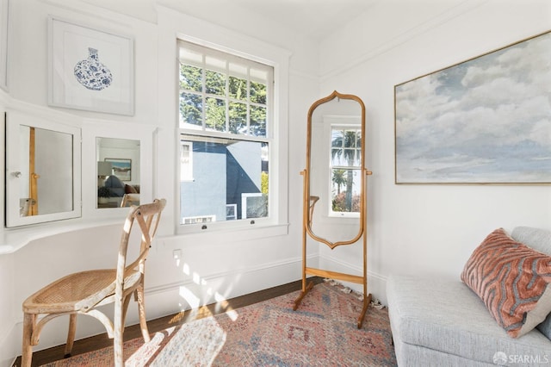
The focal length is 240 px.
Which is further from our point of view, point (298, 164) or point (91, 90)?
point (298, 164)

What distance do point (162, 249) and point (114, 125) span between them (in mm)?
1036

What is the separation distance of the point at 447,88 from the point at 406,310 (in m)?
1.59

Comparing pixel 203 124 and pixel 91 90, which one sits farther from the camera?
pixel 203 124

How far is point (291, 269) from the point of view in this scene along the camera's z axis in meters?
2.67

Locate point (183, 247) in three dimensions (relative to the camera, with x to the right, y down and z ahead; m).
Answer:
(-0.80, 0.56, 2.06)

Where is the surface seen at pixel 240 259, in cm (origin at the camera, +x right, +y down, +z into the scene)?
(-35, 76, 237)

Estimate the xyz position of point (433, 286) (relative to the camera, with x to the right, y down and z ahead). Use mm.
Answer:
(965, 629, 1449)

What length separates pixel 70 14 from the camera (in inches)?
65.4

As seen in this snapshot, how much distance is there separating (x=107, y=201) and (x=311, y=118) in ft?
6.19

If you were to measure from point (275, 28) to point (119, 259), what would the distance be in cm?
258

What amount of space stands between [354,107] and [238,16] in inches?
56.5

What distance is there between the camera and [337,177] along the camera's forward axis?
2242 millimetres

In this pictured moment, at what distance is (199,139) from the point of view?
2.22 m

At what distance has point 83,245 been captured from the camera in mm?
1699

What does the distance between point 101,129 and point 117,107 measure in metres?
0.21

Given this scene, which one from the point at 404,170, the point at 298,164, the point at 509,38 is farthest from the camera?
the point at 298,164

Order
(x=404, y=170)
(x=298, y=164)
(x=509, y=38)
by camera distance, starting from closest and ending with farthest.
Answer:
(x=509, y=38)
(x=404, y=170)
(x=298, y=164)

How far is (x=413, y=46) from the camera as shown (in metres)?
1.99

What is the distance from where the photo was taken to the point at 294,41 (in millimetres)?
2688

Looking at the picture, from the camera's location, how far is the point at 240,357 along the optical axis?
1.51 m

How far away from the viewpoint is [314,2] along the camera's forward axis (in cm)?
225

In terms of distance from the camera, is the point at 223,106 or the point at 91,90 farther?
the point at 223,106
